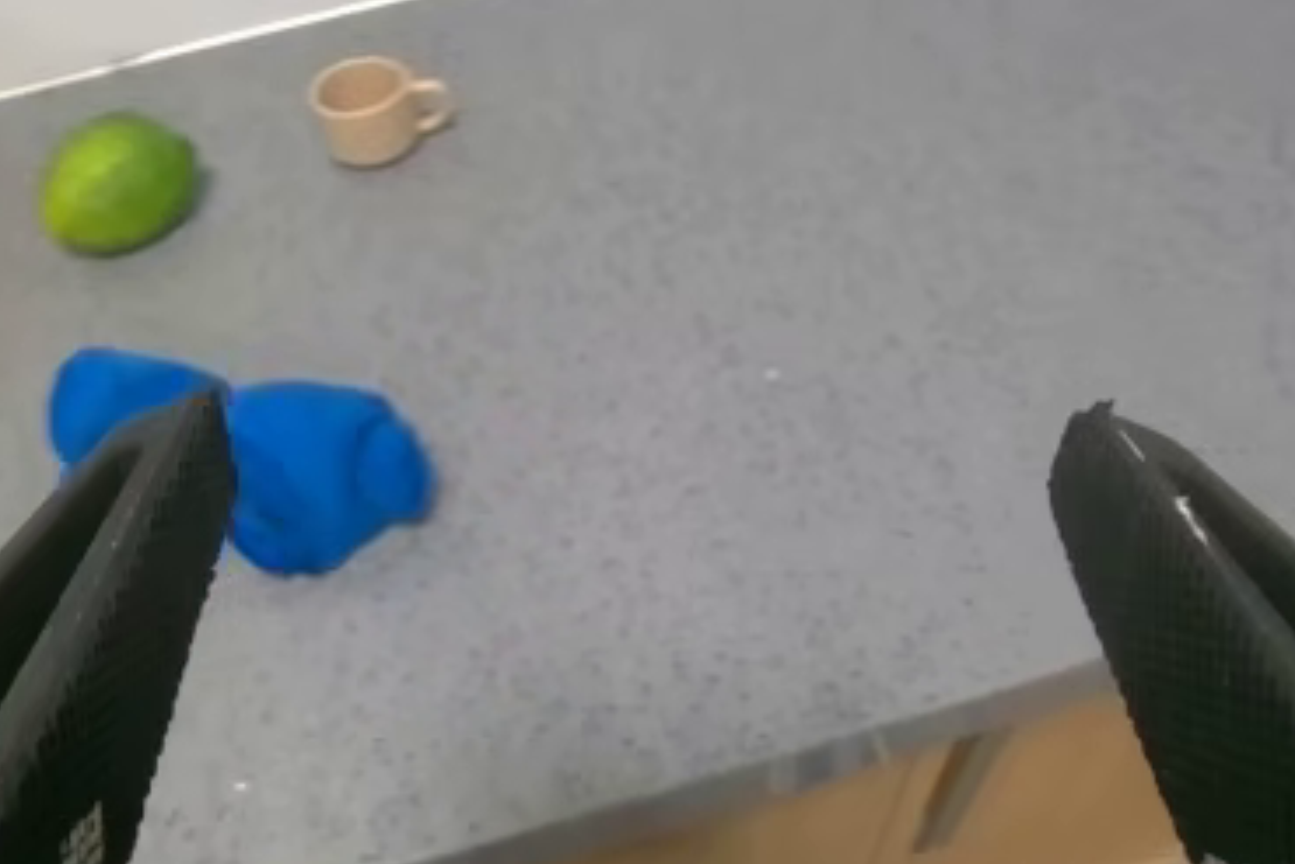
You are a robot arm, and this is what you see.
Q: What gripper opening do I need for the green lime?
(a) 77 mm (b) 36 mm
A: a
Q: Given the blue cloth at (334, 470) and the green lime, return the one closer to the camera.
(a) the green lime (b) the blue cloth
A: b
